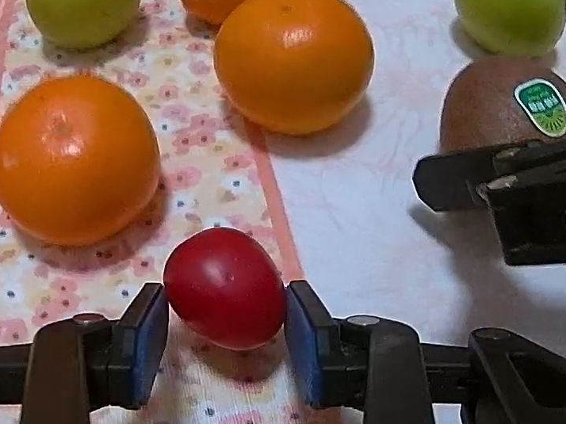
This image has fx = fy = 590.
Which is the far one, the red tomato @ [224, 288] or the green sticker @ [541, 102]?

The green sticker is the farther one.

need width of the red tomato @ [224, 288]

Just about 3.4cm.

